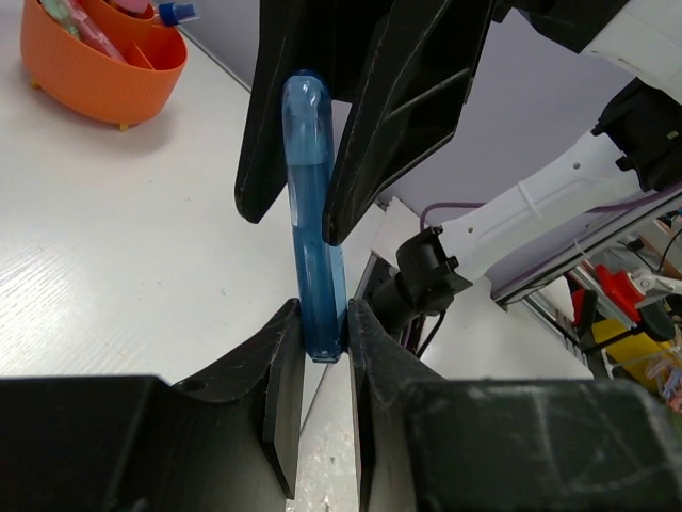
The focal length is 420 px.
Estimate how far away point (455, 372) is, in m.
0.619
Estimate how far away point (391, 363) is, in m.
0.087
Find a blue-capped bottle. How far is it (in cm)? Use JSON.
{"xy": [306, 100], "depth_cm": 10.7}
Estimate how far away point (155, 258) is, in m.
0.410
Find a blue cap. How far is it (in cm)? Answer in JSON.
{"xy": [174, 15], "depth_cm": 45.9}
